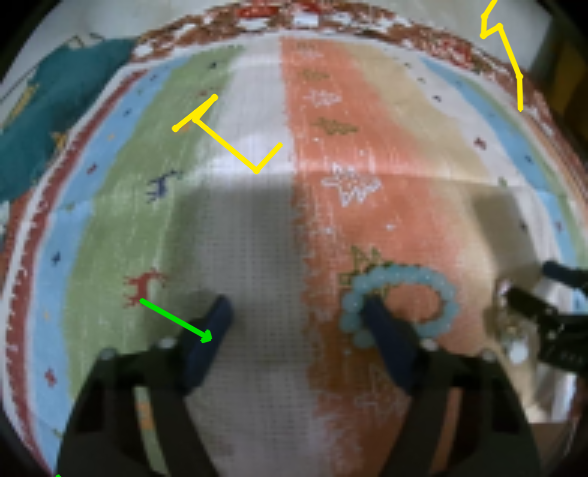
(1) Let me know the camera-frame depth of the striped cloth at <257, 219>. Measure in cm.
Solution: 13.8 centimeters.
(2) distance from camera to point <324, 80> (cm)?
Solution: 22.9 centimeters.
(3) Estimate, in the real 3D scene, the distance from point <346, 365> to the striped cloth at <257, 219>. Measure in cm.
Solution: 9.9 centimeters.
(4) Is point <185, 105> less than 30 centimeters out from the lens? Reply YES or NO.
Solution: YES.
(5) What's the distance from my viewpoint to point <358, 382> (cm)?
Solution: 9.8 centimeters.
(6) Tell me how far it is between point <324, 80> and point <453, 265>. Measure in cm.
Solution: 25.3 centimeters.
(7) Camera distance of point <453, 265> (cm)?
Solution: 12.8 centimeters.
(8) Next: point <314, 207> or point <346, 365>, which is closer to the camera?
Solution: Point <346, 365>.
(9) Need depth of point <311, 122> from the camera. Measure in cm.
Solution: 18.3 centimeters.
